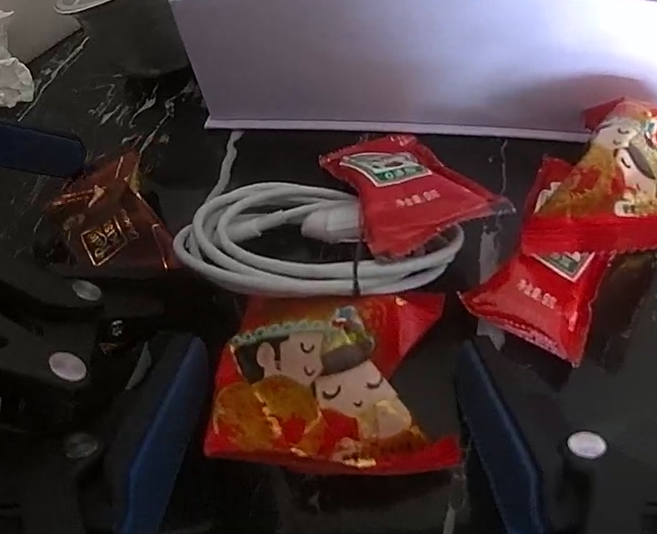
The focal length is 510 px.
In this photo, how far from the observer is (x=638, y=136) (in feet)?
0.380

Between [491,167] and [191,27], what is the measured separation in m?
0.116

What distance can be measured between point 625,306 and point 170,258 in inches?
5.39

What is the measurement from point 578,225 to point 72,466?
4.82 inches

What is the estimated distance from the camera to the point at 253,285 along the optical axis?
119mm

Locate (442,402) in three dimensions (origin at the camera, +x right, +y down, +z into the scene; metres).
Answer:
(0.029, 0.035, 0.127)

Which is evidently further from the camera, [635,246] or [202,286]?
[202,286]

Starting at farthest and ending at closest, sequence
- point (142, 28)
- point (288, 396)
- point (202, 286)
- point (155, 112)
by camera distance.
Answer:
point (155, 112) > point (142, 28) > point (202, 286) > point (288, 396)

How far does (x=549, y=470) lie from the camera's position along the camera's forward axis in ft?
0.233

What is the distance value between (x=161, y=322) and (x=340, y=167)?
0.074 metres

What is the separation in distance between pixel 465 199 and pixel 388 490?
7.5 cm

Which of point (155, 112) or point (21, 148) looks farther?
point (155, 112)

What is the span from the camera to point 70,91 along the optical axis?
0.241 metres

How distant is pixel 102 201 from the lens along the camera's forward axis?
6.77 inches

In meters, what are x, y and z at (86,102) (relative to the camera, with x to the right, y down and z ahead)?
(-0.125, -0.082, 0.232)

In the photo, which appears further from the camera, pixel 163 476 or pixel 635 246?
pixel 635 246

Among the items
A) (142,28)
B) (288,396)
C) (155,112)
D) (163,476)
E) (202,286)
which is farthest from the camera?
(155,112)

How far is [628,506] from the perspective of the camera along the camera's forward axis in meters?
0.060

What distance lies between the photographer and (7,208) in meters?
0.196

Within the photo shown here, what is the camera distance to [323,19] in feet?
0.490

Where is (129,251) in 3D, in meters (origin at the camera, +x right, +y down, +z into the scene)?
(-0.064, -0.004, 0.157)

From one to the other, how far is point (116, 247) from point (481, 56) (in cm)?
13.5

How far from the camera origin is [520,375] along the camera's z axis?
9.5cm
